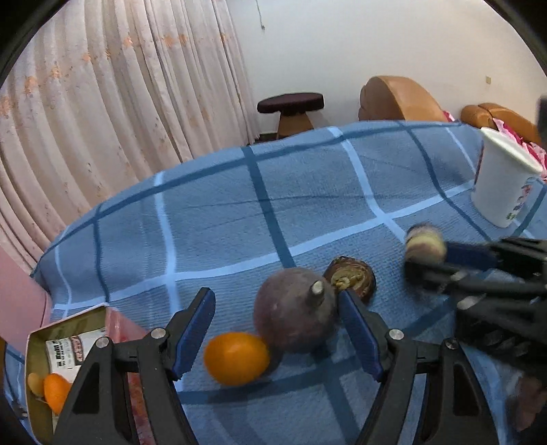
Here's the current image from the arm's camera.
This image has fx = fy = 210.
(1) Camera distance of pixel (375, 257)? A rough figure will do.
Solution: 16 cm
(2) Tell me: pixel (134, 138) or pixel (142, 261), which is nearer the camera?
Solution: pixel (142, 261)
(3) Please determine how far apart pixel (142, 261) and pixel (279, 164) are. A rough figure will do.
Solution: 17 cm
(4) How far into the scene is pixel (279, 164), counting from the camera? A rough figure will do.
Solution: 20 cm
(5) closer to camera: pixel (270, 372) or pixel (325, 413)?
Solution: pixel (325, 413)
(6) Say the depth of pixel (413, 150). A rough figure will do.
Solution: 20 cm
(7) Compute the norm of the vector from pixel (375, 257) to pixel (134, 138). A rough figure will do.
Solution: 125 cm
